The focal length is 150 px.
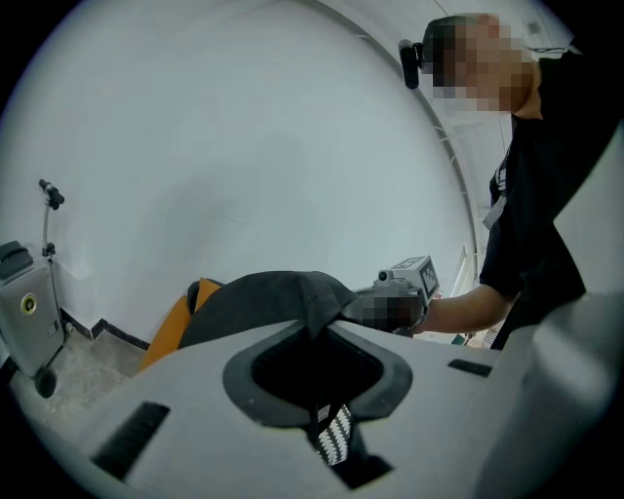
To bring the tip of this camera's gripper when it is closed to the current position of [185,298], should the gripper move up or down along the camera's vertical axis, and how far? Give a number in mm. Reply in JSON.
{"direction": "down", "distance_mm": 162}

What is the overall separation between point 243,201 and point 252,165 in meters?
0.160

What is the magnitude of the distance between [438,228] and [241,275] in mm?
1884

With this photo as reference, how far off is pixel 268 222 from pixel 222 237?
0.676 feet

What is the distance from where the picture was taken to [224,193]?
1.720 feet

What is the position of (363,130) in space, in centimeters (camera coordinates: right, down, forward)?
(30.8, -72.8, 72.5)

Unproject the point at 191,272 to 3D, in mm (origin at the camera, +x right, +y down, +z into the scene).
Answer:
(-516, 100, 519)

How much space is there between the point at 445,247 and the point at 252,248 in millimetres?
2159

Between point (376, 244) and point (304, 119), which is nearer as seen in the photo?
point (304, 119)

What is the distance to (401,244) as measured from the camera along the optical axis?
1.075 m

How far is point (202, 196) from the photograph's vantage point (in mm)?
486

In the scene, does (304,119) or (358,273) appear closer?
(304,119)

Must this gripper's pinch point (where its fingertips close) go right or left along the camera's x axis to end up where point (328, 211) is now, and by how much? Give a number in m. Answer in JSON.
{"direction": "right", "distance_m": 0.072}

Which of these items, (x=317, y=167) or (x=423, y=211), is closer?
(x=317, y=167)

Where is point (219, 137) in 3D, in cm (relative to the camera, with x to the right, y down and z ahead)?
(-38.1, -45.8, 45.7)

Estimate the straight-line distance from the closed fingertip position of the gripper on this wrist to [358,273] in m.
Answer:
0.877

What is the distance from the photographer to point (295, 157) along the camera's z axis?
617mm

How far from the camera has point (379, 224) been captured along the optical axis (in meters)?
0.927

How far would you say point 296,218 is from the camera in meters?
0.686

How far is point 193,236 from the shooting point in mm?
500

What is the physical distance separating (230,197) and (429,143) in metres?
1.756

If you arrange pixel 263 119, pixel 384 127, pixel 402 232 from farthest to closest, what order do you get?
1. pixel 402 232
2. pixel 384 127
3. pixel 263 119

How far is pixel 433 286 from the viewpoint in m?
0.210

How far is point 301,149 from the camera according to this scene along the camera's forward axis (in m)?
0.619

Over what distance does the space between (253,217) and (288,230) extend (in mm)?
169

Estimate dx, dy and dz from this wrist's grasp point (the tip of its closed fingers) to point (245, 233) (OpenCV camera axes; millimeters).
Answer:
(-297, -121, 486)

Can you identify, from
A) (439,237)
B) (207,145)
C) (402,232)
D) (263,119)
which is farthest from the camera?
(439,237)
